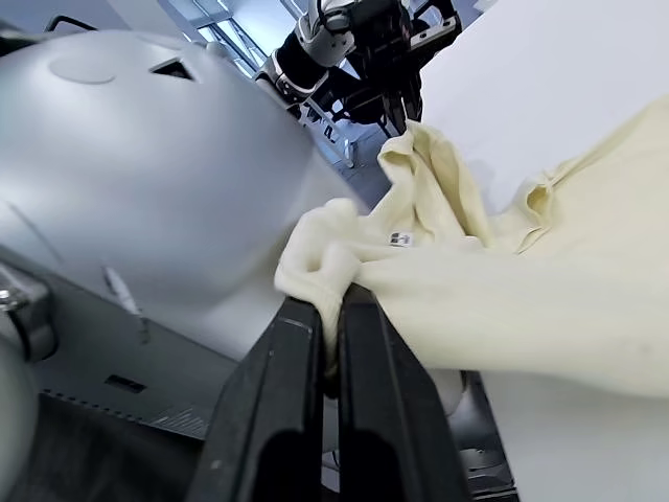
In this image, the depth of point (x=20, y=324) is roughly 12.8 cm.
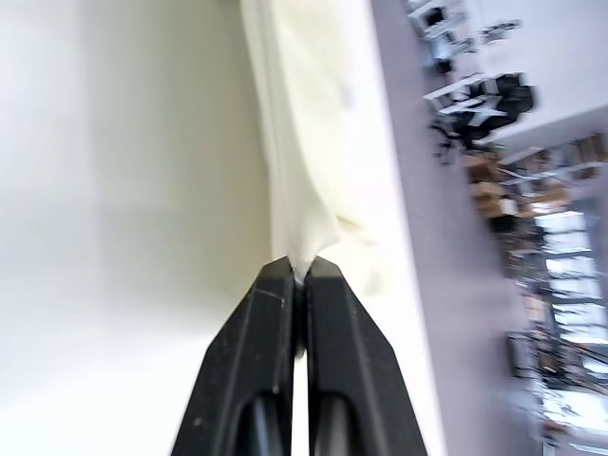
In this image, the depth of point (x=108, y=218) is roughly 15.1 cm.
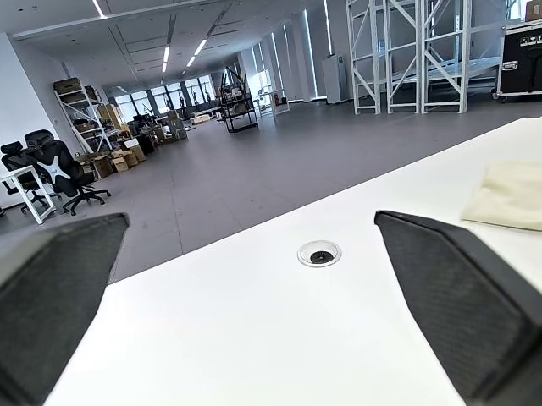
In this image, the depth of point (x=242, y=354) is roughly 26.6 cm.
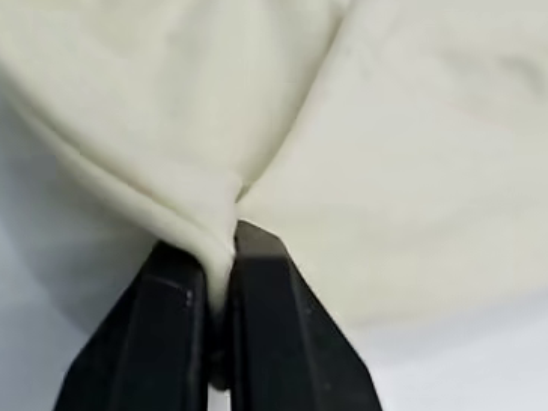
In this image, the depth of point (x=532, y=83) is roughly 16.9 cm.
